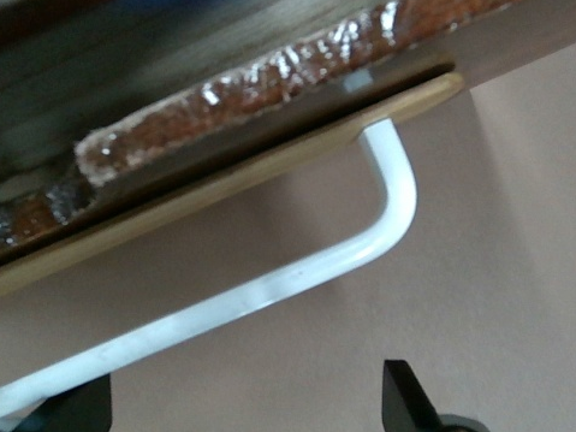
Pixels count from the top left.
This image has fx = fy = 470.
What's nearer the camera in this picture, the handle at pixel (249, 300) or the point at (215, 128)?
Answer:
The point at (215, 128) is the nearer one.
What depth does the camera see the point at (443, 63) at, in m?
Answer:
It's 0.106 metres away.
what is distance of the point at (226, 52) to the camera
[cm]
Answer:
Looks like 15.6 centimetres.
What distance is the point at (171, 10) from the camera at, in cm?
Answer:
It's 10.0 centimetres away.
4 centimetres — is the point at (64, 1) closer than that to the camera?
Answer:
no
